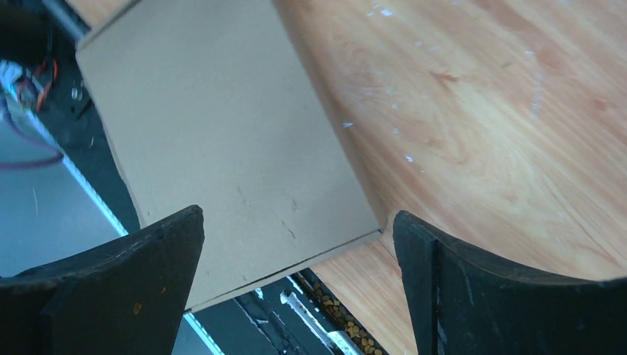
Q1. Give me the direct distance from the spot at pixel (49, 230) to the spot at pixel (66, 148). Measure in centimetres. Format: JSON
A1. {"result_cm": 10.8}

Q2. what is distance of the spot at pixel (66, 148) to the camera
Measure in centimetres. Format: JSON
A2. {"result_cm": 37.1}

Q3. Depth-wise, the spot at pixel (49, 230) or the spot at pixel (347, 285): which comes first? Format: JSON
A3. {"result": "spot at pixel (347, 285)"}

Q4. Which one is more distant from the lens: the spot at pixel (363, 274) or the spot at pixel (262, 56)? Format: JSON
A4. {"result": "spot at pixel (363, 274)"}

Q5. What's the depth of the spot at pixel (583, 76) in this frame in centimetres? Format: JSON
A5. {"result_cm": 23.3}

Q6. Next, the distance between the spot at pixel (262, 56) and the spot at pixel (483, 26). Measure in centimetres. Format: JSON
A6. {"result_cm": 17.5}

